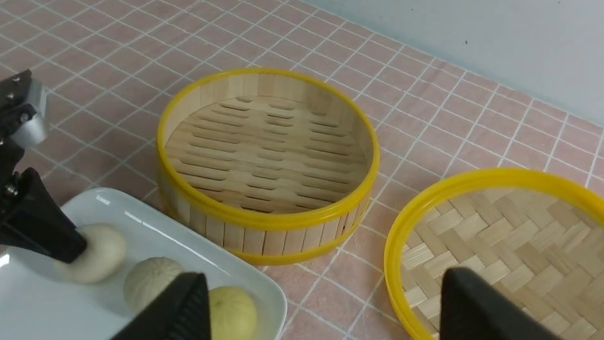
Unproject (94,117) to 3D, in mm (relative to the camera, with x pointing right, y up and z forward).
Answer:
(-238, 60, 667)

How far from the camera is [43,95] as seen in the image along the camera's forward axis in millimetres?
445

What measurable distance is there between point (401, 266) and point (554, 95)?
387 millimetres

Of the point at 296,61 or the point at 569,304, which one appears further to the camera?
the point at 296,61

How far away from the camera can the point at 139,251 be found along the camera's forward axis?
1.754 feet

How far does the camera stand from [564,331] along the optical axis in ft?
1.627

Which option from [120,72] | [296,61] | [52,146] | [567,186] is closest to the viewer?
[567,186]

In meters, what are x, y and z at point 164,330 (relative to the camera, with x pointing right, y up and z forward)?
(-0.021, -0.025, 0.091)

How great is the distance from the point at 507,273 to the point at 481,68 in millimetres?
371

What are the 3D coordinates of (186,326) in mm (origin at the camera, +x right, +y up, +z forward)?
(-19, -26, 98)

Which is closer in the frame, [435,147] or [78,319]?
[78,319]

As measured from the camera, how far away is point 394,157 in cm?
67.8

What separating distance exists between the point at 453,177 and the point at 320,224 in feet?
0.532

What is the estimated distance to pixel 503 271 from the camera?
0.550m

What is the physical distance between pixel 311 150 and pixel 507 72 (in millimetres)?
341

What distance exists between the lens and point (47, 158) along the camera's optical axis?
61.3 centimetres

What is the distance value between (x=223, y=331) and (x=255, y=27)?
0.507 metres

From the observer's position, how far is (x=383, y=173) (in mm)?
659

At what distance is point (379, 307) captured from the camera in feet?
1.751

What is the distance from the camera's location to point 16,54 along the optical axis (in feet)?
2.402

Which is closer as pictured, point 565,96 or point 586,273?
point 586,273

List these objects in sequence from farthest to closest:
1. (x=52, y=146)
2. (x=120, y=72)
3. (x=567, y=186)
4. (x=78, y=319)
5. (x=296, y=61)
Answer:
(x=296, y=61) > (x=120, y=72) > (x=52, y=146) > (x=567, y=186) > (x=78, y=319)

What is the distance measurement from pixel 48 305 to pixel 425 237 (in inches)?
13.80
